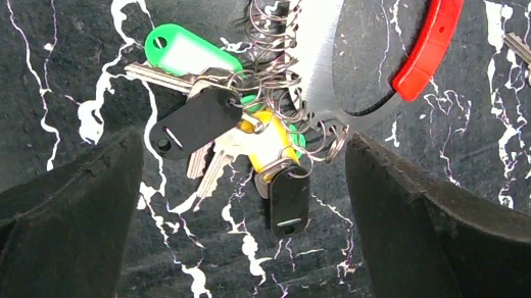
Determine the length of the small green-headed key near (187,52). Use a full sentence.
Lengthwise, the small green-headed key near (187,52) comes in at around 3.7 cm.
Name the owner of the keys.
Can't tell from the photo.
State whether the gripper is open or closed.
The gripper is open.
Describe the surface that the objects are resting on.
A black surface with white marble-like veins.
